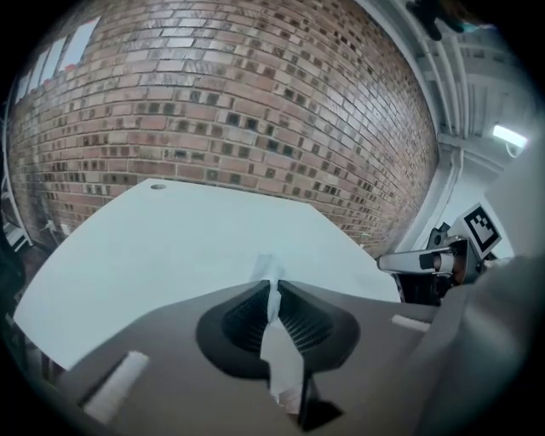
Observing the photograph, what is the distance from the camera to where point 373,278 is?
0.275m

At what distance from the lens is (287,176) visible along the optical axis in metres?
0.606

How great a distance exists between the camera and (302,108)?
1.503 ft

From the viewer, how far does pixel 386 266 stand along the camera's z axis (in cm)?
13.6

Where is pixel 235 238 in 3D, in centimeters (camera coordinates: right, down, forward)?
(-8.4, 4.6, 28.2)

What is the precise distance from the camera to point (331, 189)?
72.9 cm

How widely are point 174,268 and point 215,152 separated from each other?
0.452 metres

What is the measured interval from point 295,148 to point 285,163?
81 mm

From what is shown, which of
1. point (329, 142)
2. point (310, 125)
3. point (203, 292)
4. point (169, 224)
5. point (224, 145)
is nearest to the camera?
point (203, 292)

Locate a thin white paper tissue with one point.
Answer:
[281, 362]

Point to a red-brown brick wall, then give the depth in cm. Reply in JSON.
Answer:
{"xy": [239, 103], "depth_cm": 38.8}

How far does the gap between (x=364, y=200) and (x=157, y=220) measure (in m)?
1.203

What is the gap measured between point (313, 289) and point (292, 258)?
0.194 metres

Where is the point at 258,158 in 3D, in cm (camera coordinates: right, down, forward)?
(-6.0, -25.5, 52.3)

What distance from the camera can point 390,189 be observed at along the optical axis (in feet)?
3.153

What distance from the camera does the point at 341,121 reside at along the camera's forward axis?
0.531 metres

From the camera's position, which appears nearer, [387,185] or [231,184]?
[231,184]

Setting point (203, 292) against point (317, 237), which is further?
point (317, 237)

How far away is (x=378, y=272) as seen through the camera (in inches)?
11.75
